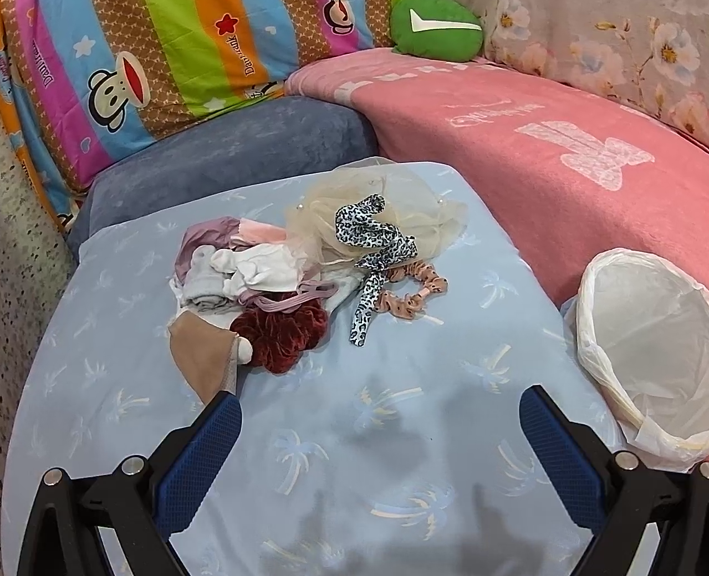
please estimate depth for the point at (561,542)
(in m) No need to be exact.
0.15 meters
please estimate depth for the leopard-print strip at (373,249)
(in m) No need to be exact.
0.31 meters
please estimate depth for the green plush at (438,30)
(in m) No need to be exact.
0.94 meters
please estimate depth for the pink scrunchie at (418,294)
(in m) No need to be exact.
0.31 meters
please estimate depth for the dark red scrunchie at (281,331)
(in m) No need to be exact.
0.28 meters
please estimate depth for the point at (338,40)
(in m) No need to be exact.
0.94 meters
